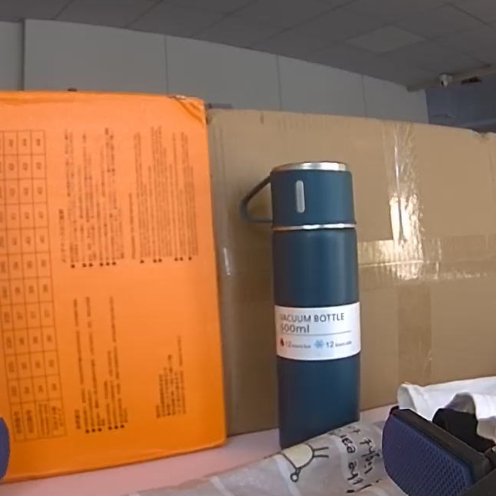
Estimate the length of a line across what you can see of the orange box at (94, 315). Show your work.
Actual size ≈ 28.4 cm
Edges: (79, 91), (105, 467)
Apparent size = √((105 − 79)² + (467 − 91)²) = 377 px
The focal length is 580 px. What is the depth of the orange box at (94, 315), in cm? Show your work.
Distance from the camera = focal length × actual size / apparent size = 580 × 28.4 / 377 = 43.7 cm
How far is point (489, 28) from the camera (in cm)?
402.6
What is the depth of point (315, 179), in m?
0.405
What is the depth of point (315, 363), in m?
0.416
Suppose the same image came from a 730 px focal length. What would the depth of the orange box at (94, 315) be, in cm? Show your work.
Distance from the camera = focal length × actual size / apparent size = 730 × 28.4 / 377 = 55.0 cm
